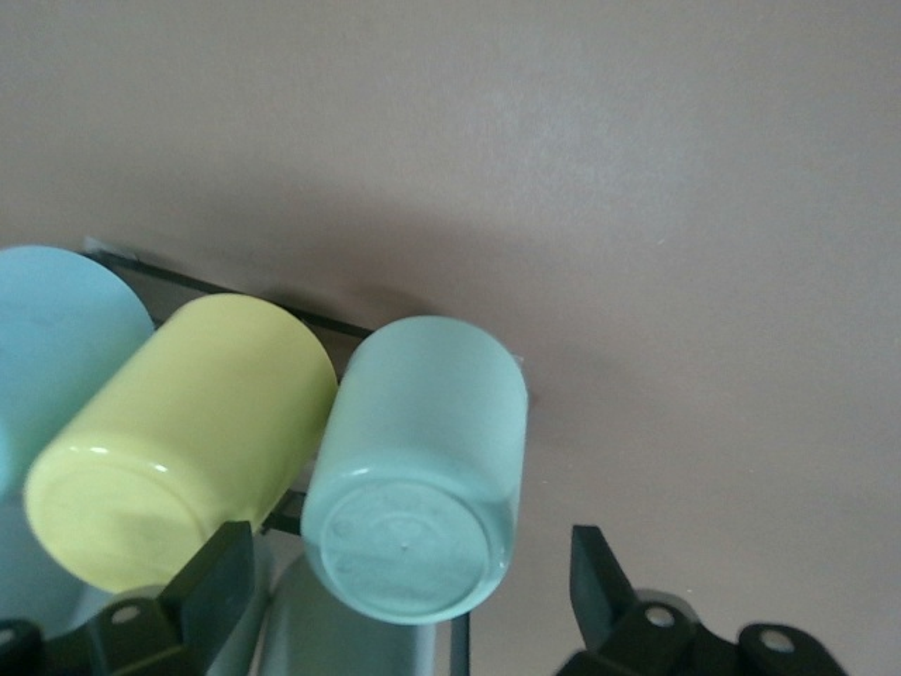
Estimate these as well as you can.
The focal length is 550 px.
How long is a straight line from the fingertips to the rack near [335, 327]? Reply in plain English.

The rack near [335, 327] is located 15.4cm from the end effector's fingertips.

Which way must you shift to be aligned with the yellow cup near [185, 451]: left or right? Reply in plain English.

The yellow cup near [185, 451] lies to the gripper's left.

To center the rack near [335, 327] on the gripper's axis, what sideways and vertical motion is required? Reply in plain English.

In gripper coordinates, pointing the fingers straight at the rack near [335, 327] calls for a shift of 5.1cm to the left and 5.1cm up.

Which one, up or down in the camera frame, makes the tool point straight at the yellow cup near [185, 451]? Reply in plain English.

The gripper, to aim squarely at the yellow cup near [185, 451], must move in the image up.

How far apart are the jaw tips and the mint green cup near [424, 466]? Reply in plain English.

Distance from the fingertips to the mint green cup near [424, 466]: 3.4cm.

